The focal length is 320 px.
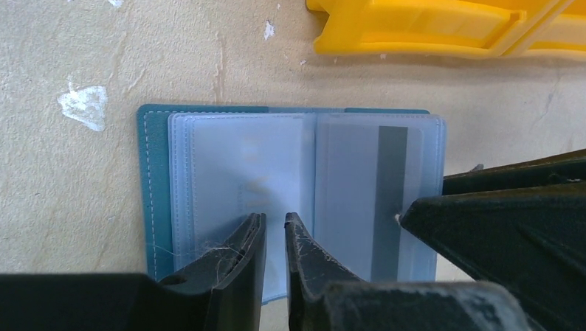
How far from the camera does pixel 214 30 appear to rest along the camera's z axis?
13.9 centimetres

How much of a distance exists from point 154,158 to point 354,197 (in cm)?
8.9

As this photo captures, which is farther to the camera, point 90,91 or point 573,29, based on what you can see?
point 573,29

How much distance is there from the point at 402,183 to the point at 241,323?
8.1 cm

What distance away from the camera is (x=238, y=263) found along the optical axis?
0.084 metres

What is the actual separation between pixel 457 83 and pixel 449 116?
0.075ft

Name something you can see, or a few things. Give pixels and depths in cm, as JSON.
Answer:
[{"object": "grey credit card", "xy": [361, 201], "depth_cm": 14.2}]

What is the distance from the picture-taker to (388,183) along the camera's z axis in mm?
130

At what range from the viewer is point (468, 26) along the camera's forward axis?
153 mm

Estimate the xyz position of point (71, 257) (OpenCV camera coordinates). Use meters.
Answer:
(-0.089, 0.037, 0.126)

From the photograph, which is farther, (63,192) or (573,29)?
(573,29)

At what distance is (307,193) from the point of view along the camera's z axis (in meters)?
0.164

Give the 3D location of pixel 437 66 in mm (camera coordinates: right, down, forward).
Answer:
(93, -63, 203)

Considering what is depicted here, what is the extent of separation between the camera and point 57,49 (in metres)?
0.115

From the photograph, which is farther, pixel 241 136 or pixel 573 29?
pixel 573 29

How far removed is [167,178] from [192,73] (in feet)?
0.154

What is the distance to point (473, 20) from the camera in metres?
0.150

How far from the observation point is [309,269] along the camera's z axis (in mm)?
80
